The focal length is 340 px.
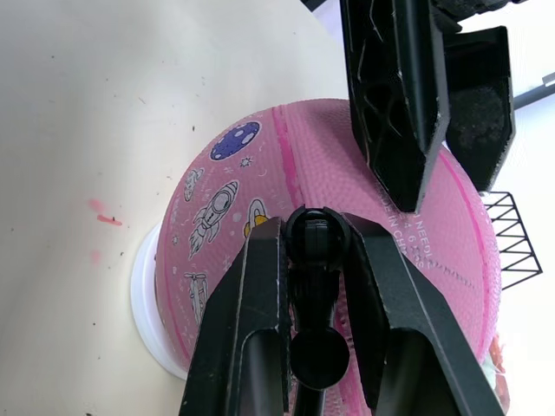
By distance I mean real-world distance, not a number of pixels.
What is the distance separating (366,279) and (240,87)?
0.32 m

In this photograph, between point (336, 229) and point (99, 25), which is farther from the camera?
point (99, 25)

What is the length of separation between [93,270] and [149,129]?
10.8 cm

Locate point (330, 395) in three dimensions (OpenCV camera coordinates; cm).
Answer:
(1.7, 6.1, 10.7)

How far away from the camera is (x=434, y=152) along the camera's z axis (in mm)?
98

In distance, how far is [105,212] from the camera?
199mm

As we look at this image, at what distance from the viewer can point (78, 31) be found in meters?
0.23

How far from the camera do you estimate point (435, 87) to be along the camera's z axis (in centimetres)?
9.1

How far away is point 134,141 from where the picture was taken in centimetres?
23.0

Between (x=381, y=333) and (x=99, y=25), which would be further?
(x=99, y=25)

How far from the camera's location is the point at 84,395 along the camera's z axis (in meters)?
0.16

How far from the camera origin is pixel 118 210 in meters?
0.21

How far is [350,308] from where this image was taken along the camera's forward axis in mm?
84

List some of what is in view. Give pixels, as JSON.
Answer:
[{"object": "white ring stand", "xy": [146, 303]}]

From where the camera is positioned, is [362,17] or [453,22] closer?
[362,17]

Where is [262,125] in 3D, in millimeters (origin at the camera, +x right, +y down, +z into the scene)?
(-6, -33, 138)

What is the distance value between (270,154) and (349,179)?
31 millimetres

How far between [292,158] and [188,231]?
0.177ft
